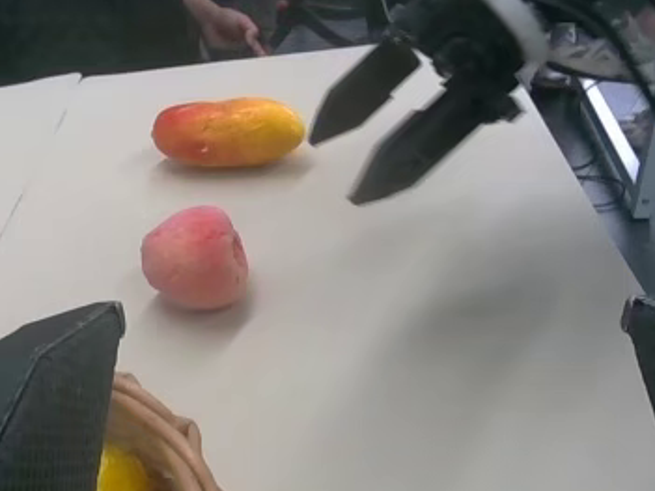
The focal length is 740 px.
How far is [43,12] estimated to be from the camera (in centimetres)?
91.9

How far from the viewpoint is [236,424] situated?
0.340 m

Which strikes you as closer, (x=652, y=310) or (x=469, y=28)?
(x=652, y=310)

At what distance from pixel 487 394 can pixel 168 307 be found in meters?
0.185

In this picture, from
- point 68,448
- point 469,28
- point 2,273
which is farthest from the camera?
point 2,273

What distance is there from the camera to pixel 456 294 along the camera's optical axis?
1.347ft

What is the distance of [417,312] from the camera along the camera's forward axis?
0.401 meters

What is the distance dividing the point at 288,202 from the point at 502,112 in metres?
0.194

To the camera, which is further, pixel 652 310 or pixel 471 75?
pixel 471 75

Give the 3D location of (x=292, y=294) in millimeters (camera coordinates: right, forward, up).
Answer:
(-21, 422, -28)

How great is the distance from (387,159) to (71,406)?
0.894ft

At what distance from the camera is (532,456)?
317 millimetres

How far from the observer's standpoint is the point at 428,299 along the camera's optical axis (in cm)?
41.0

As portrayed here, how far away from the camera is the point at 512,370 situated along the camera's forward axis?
359 mm

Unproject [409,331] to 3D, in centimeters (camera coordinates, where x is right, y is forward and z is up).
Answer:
(4.3, 38.9, -4.5)

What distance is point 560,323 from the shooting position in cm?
38.1

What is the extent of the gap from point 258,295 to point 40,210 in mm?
209

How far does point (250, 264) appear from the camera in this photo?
0.450 metres

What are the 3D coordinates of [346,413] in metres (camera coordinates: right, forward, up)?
(0.009, 0.344, -0.079)

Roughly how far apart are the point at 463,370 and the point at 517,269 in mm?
87

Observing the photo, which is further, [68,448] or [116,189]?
[116,189]

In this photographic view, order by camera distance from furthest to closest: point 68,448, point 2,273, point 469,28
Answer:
1. point 2,273
2. point 469,28
3. point 68,448

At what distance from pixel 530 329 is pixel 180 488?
0.746 ft
